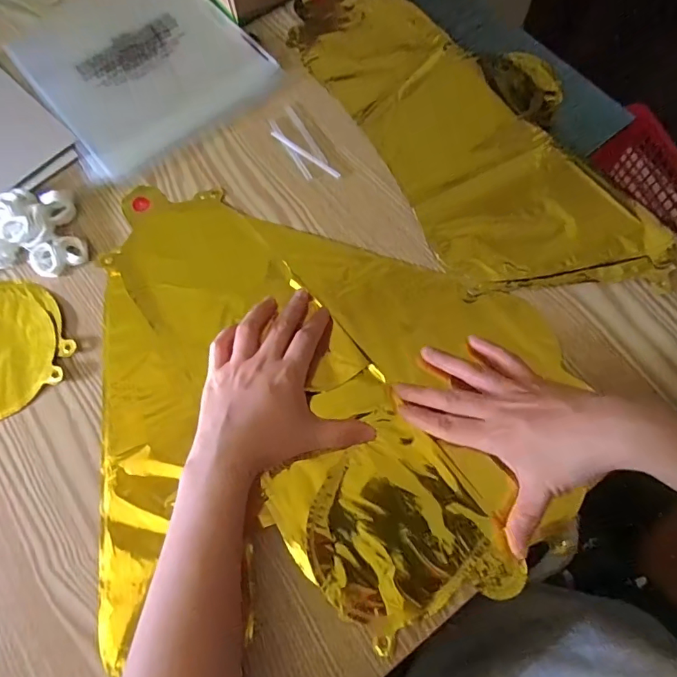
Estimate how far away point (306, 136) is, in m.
0.452
